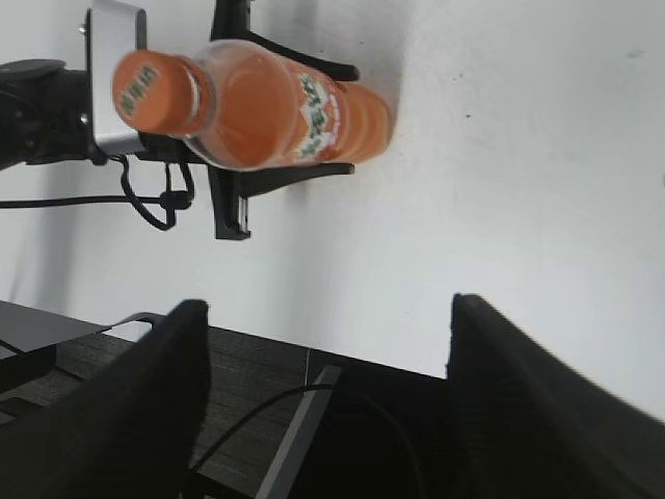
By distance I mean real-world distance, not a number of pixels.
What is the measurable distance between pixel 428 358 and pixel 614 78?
0.236m

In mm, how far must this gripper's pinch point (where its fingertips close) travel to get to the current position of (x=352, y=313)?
304

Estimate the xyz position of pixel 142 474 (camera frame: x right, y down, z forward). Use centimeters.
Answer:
(-3.1, 3.9, 8.2)

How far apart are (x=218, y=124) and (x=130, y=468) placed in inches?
6.31

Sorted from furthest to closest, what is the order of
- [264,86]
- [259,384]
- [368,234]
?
[259,384] > [368,234] > [264,86]

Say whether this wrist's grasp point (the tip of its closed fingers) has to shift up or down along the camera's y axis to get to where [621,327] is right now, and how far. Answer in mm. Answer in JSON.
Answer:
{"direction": "down", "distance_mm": 40}

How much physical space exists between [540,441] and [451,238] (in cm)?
31.9

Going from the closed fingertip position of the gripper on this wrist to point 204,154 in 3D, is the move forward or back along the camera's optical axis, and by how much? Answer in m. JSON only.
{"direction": "forward", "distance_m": 0.107}

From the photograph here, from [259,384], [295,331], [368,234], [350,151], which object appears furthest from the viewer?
[259,384]

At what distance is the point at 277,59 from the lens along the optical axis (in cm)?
24.4

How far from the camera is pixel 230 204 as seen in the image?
33.8 centimetres

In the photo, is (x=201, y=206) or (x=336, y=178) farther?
(x=201, y=206)

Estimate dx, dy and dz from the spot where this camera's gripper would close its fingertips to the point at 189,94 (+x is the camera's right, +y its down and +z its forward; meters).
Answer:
(-0.054, -0.077, 0.073)

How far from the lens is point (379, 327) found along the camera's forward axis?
41.4 centimetres

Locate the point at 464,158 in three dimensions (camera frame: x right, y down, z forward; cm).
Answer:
(9.6, -5.3, 37.8)

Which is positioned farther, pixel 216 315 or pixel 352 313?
pixel 216 315

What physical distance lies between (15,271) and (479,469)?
0.617m

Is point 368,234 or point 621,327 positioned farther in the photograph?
point 368,234

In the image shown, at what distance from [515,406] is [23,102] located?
0.352 meters

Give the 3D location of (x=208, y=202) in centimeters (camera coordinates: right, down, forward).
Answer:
(-11.6, -2.6, 46.9)

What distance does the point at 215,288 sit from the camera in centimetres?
47.4

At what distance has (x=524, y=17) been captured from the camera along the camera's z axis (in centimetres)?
35.5

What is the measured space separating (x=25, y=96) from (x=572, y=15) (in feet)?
1.185

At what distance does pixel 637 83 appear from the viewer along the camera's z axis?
332 millimetres

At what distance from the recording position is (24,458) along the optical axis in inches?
2.50

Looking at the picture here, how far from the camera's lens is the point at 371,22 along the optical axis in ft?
1.306

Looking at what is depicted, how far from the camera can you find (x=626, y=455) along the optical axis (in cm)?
6.2
